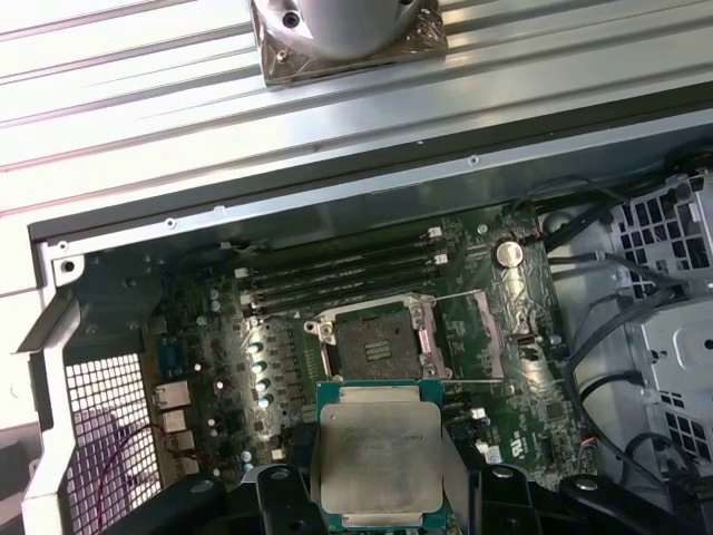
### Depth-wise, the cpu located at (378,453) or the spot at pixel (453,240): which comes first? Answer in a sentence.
The cpu located at (378,453) is closer to the camera.

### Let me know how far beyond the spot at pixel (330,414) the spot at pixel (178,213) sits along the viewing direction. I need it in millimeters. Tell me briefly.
37 mm behind.

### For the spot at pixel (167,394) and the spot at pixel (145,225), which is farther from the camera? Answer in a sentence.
I'd go with the spot at pixel (167,394).

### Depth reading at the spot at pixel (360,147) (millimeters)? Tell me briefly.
Looks like 363 mm.

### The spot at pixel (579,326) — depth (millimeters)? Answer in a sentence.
It's about 335 mm away.

